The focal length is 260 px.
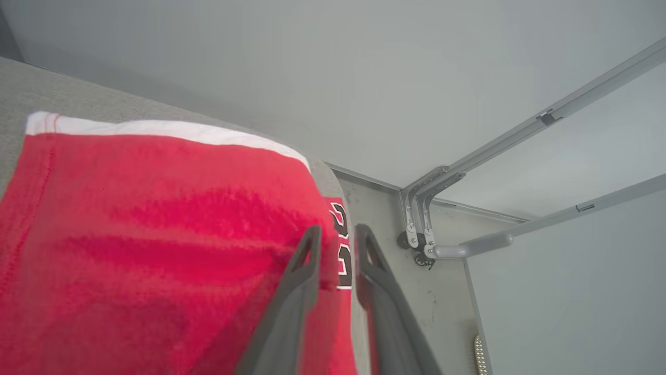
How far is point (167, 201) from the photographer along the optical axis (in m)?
0.133

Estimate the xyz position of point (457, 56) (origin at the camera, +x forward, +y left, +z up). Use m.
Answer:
(0.463, -0.229, 0.280)

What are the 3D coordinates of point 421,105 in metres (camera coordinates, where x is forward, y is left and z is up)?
(0.564, -0.196, 0.228)

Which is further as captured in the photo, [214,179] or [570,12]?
[570,12]

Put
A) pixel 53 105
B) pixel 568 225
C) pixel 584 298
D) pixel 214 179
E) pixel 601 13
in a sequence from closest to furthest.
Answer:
pixel 214 179
pixel 53 105
pixel 601 13
pixel 584 298
pixel 568 225

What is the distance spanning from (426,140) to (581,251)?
46.4cm

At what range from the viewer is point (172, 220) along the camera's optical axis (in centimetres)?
13.0

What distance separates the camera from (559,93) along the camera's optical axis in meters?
0.535

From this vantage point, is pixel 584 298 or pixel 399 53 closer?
pixel 399 53

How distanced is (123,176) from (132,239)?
0.123 ft

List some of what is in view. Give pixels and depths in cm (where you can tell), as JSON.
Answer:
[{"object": "floor", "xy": [415, 312]}, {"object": "garment", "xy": [155, 235], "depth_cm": 12.3}]

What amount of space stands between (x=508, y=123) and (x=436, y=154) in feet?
0.587

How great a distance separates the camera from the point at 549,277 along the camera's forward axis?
2.025 feet

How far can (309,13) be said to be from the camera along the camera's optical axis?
394mm

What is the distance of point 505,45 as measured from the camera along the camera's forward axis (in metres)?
0.441

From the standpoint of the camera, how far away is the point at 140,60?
1.473ft

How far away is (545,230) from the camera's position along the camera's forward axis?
2.195 feet

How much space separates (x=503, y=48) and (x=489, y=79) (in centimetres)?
6.6
